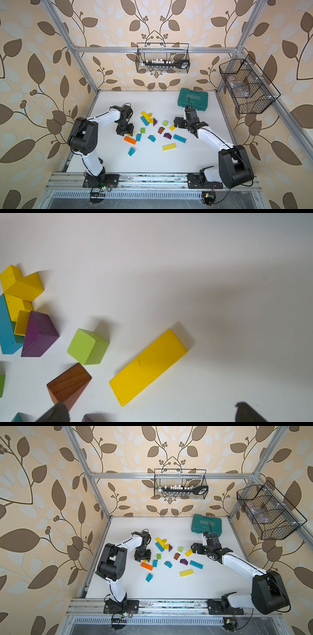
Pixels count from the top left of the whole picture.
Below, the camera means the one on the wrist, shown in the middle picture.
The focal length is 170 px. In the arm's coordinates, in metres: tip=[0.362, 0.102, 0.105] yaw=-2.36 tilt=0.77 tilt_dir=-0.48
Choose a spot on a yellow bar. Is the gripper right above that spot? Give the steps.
Yellow bar: at (149, 367)
Going straight down, the gripper lands at: (174, 390)
Error right in the image ≈ -0.024 m
Error up in the image ≈ 0.023 m
Image right, in the arm's axes = (cos(yaw), sin(yaw)) = (cos(-2.36), sin(-2.36)) = (-0.710, -0.704)
Image up, in the arm's axes = (-sin(yaw), cos(yaw)) = (0.704, -0.710)
Move = error right · image right + error up · image up = -0.024 · (-0.710, -0.704) + 0.023 · (0.704, -0.710) = (0.033, 0.001) m
Goal = tip + move = (0.362, 0.102) + (0.033, 0.001) = (0.395, 0.103) m
Distance to move = √(0.033² + 0.001²) = 0.033 m
Lined up (within 0.02 m)? 0.033 ≥ 0.02, so no
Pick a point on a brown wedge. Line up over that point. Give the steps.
Brown wedge: at (69, 384)
Going straight down, the gripper lands at: (174, 390)
Error right in the image ≈ -0.122 m
Error up in the image ≈ 0.003 m
Image right, in the arm's axes = (cos(yaw), sin(yaw)) = (cos(-2.36), sin(-2.36)) = (-0.710, -0.704)
Image up, in the arm's axes = (-sin(yaw), cos(yaw)) = (0.704, -0.710)
Move = error right · image right + error up · image up = -0.122 · (-0.710, -0.704) + 0.003 · (0.704, -0.710) = (0.089, 0.084) m
Goal = tip + move = (0.362, 0.102) + (0.089, 0.084) = (0.451, 0.186) m
Distance to move = √(0.089² + 0.084²) = 0.122 m
Lined up before the move (within 0.02 m)? 0.122 ≥ 0.02, so no
